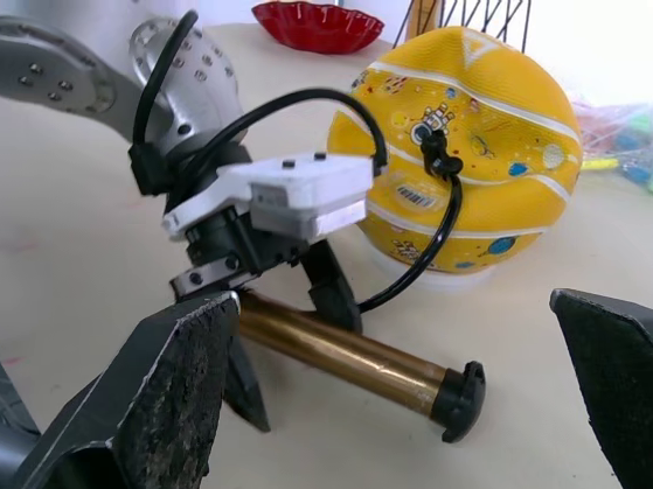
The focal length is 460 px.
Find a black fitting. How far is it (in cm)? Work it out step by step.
Location: (457, 409)
Endpoints: (444, 441), (474, 361)
Size in pixels = √((474 - 444)² + (441 - 361)²) = 85 px
Physical size ≈ 4.4 cm
Depth = focal length × physical size / size in pixels = 460 × 4.4 / 85 = 23.8 cm
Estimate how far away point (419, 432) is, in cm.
25.4
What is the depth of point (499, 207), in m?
0.275
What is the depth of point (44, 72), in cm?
20.2
